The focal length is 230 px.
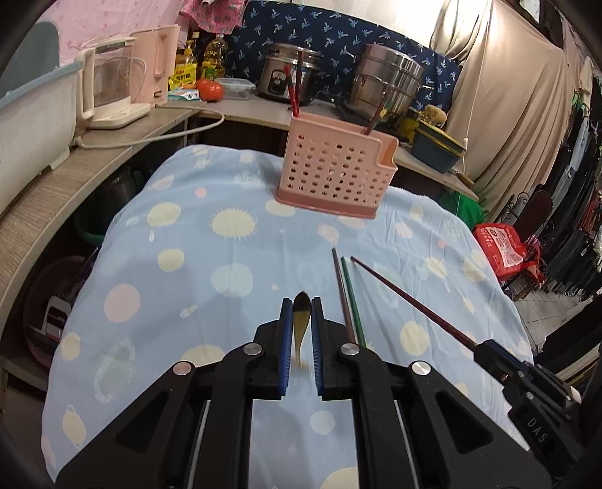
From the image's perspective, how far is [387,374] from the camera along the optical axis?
6.5 centimetres

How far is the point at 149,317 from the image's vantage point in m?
0.190

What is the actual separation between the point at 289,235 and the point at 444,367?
284mm

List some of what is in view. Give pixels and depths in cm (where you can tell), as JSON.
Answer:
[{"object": "kettle", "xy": [113, 85]}, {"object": "small golden spoon", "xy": [301, 322], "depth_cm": 12.6}, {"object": "blue dotted tablecloth", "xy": [187, 240], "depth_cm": 27.4}, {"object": "tomato", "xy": [208, 91], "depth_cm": 62.0}, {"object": "pink perforated utensil holder", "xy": [335, 173], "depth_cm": 34.9}]

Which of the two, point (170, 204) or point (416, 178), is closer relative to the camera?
point (170, 204)

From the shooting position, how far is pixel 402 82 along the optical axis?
0.654 m

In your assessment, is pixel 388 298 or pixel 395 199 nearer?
pixel 388 298

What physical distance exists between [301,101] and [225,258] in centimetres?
85.5

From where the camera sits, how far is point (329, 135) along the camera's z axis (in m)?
0.304

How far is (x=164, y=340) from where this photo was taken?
181 millimetres

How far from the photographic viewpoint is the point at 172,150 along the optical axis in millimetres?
610

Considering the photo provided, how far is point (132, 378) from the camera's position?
0.141 meters

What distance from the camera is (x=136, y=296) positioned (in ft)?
0.656

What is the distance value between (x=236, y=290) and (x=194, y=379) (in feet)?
0.613

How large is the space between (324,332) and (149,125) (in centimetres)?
53.4

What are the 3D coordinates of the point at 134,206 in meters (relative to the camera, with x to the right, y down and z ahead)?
(-0.258, -0.058, 0.287)

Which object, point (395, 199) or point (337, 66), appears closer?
point (395, 199)

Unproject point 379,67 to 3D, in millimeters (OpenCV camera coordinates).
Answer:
(287, -651, 636)
